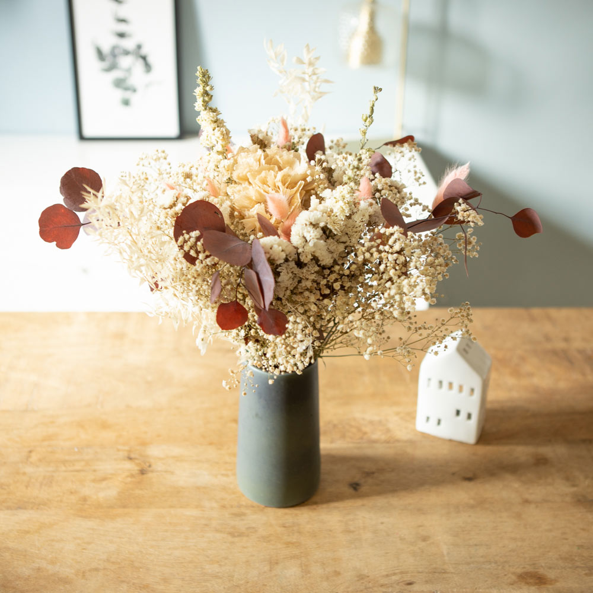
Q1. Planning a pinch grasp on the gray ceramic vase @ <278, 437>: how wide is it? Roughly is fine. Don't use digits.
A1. Seven centimetres

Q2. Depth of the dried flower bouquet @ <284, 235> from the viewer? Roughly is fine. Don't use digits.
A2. Eighty centimetres

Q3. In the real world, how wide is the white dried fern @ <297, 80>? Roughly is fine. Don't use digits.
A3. Five centimetres

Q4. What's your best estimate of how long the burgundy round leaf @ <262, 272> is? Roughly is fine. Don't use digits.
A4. Five centimetres

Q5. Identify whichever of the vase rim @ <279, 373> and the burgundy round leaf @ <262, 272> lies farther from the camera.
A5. The vase rim

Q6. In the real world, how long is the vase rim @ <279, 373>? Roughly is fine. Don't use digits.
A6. Six centimetres

